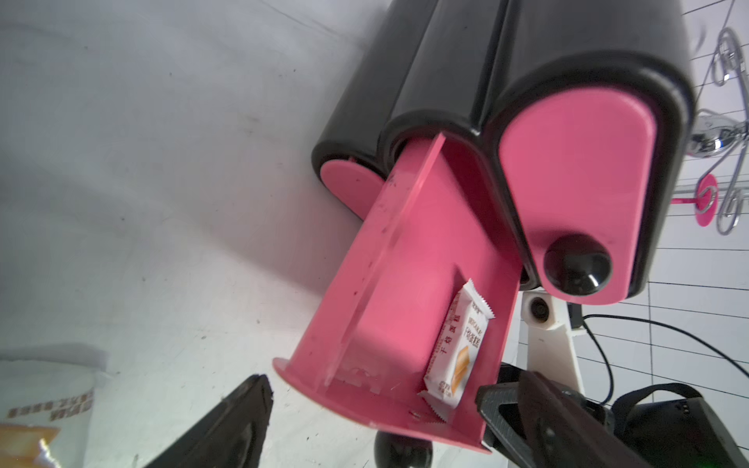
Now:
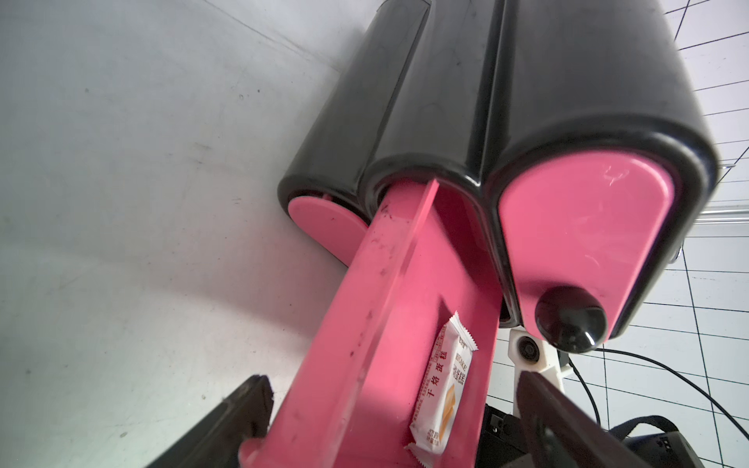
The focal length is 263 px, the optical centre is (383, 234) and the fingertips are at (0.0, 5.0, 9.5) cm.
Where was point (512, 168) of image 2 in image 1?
[508, 112]
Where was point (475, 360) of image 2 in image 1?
[491, 327]
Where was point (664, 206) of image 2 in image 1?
[649, 141]
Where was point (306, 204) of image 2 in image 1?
[334, 166]
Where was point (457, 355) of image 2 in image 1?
[471, 320]
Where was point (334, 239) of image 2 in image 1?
[358, 199]
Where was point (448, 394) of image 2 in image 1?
[461, 354]
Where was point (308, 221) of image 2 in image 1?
[336, 183]
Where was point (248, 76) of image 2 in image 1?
[286, 58]
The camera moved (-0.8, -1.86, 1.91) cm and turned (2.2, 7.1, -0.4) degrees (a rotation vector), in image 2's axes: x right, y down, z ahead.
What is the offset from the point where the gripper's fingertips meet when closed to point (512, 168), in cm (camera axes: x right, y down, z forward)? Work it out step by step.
In image 1: (508, 112)
Lens distortion: small
Corrected for the turn = (508, 112) rotated by (-2.2, -7.1, 0.4) degrees = (469, 130)
Disparity in x = 469 - 512 = -43 px
Pixels from centre = 469 - 383 = 86 px
Depth = (focal length · move right - pixels from centre · move ahead) / disparity = (263 · (-0.8) - 86 · 1.91) / (-43) = (-210.4 - 164.26) / (-43) = -374.66 / (-43) = 8.7 cm
Right of the camera ≈ 4.3 cm
Down from the camera ≈ -2.0 cm
Offset = (right, down, depth) - fingertips = (4.3, -2.0, 8.7) - (0.0, 5.0, 9.5) = (4.3, -7.0, -0.8) cm
Between the fingers? no
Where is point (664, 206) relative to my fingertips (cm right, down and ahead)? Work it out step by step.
In image 1: (649, 141)
Lens distortion: small
Corrected for the turn = (649, 141) rotated by (-2.2, -7.1, 0.4) degrees = (588, 163)
Disparity in x = 588 - 664 = -76 px
Pixels from centre = 588 - 383 = 205 px
Depth = (focal length · move right - pixels from centre · move ahead) / disparity = (263 · (-0.8) - 205 · 1.91) / (-76) = (-210.4 - 391.55) / (-76) = -601.95 / (-76) = 7.9 cm
Right of the camera = (x - centre x) · depth / focal length = (664 - 383) · 7.9 / 263 = 8.4 cm
Down from the camera = (y - centre y) · depth / focal length = (206 - 234) · 7.9 / 263 = -0.8 cm
Offset = (right, down, depth) - fingertips = (8.4, -0.8, 7.9) - (0.0, 5.0, 9.5) = (8.4, -5.8, -1.6) cm
Between the fingers? no
